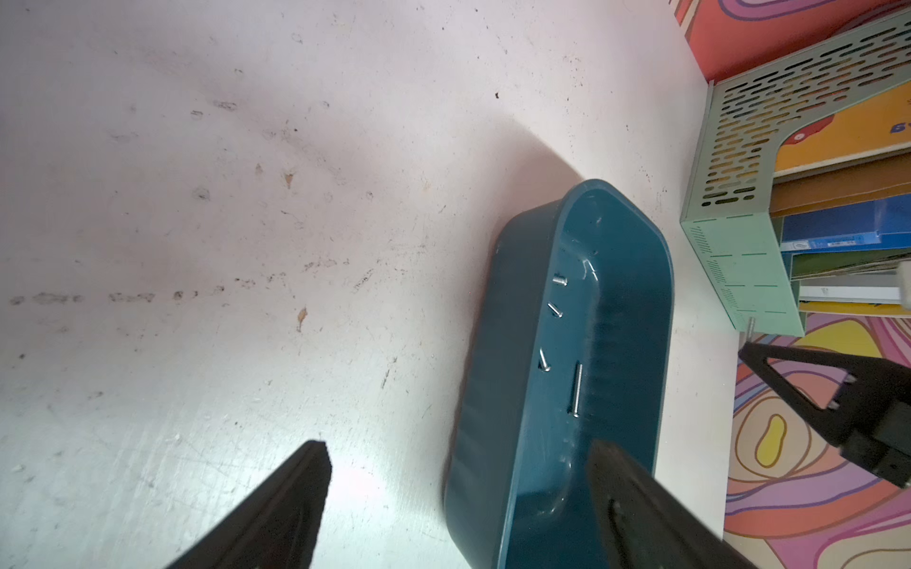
Question: In order to align with the long thin silver screw @ (577, 382), should the arm translate left or right?
Answer: Should be right.

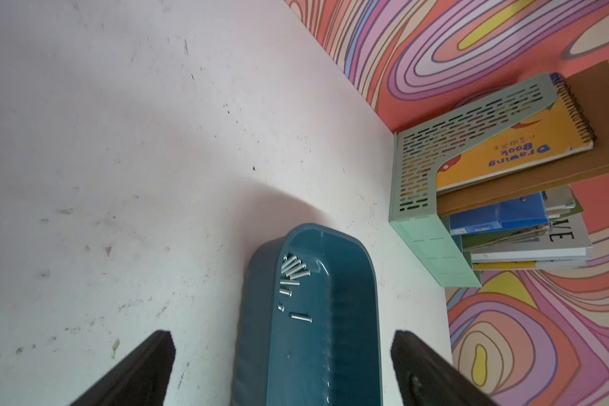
Question: In order to align with the long thin silver screw @ (305, 317), should the arm translate left or right?
Answer: Should be right.

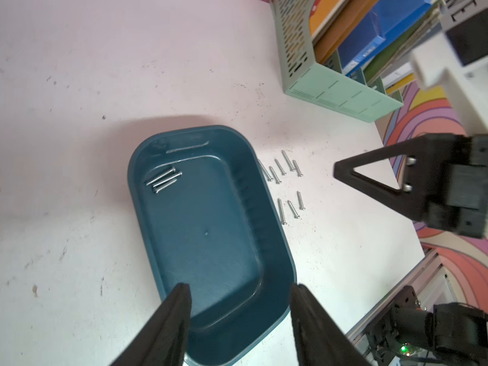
Question: In order to align with the tray @ (212, 231), should the arm translate left or right?
Answer: Should be left.

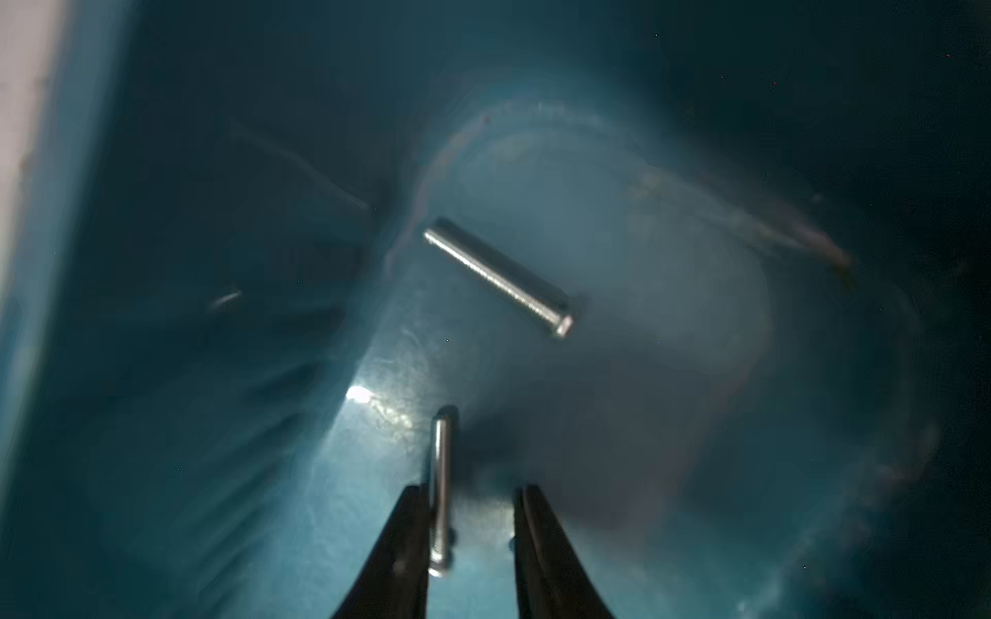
Question: In order to align with the long thin silver screw @ (559, 321), should the arm translate left or right?
Answer: Should be right.

